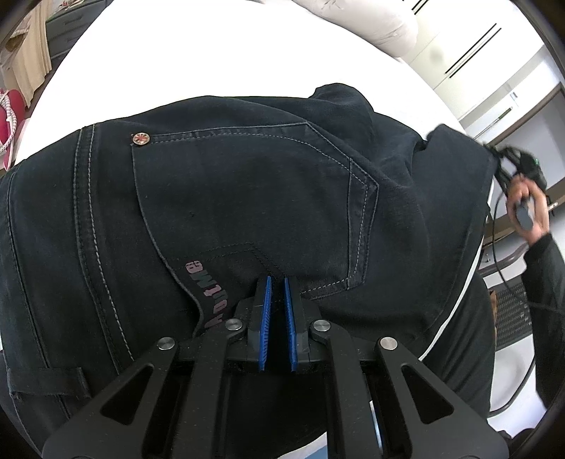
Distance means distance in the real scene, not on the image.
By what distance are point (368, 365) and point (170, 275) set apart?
9.6 centimetres

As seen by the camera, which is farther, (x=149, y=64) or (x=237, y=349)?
(x=149, y=64)

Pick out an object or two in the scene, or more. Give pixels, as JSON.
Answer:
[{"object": "back pocket", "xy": [247, 191]}]

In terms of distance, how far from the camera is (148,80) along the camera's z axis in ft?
0.605

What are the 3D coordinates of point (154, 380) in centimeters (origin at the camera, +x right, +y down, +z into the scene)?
(-3.7, 4.5, 4.6)

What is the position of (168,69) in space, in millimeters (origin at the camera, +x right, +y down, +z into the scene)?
(-144, -216, 204)

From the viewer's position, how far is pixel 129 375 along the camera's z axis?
46 millimetres

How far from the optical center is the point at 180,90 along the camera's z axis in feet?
0.637

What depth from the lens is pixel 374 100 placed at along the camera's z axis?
15.03 inches

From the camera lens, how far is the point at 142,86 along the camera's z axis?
0.586 feet

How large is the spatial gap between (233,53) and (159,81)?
0.494 ft

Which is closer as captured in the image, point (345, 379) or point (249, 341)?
point (345, 379)

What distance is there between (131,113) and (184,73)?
100 mm

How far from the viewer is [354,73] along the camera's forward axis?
415mm

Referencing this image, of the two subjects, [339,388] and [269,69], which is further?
[269,69]

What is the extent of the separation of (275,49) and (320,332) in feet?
1.537

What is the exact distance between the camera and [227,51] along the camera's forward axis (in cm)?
26.3

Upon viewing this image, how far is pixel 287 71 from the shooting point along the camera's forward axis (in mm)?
292
